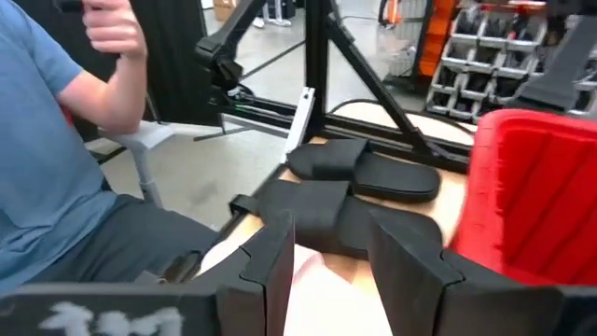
> Suppose the pebbled footbed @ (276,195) and the black slide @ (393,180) trade spots. Would the pebbled footbed then be the one farther left in the image?
No.
> Tapping the pebbled footbed on its left side as the camera sees it: will that move the pebbled footbed away from the black slide?
No.
